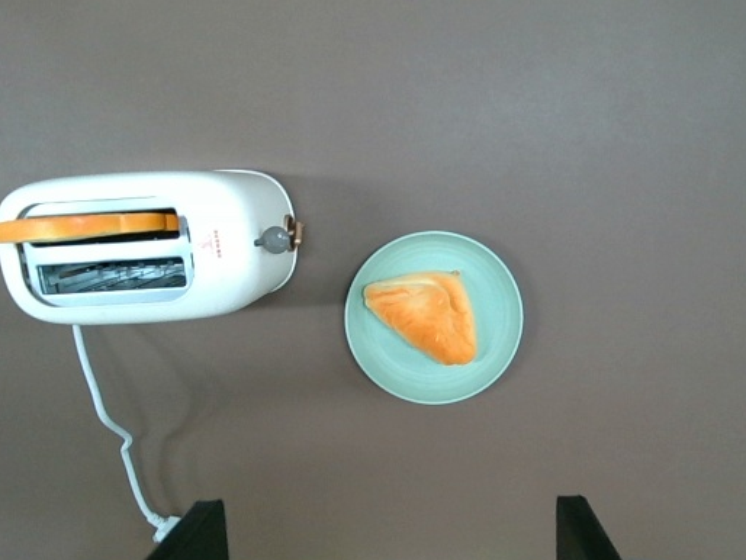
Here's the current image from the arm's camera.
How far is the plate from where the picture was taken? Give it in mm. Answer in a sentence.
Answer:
Along the camera's viewing axis, the plate is 649 millimeters out.
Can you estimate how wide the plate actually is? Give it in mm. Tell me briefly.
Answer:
The real width of the plate is roughly 200 millimeters.
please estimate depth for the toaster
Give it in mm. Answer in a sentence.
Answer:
Relative to the camera, the toaster sits at a depth of 477 millimeters.
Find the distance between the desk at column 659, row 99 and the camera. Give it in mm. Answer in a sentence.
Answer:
The range from the camera to the desk is 602 millimeters.
